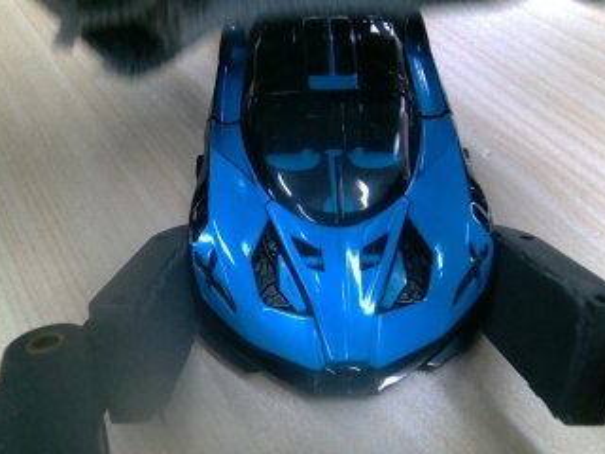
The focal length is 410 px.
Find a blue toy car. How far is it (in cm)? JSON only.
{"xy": [339, 224], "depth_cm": 7.8}
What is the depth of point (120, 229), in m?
0.118
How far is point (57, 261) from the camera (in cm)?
11.3
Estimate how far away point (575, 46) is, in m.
0.156
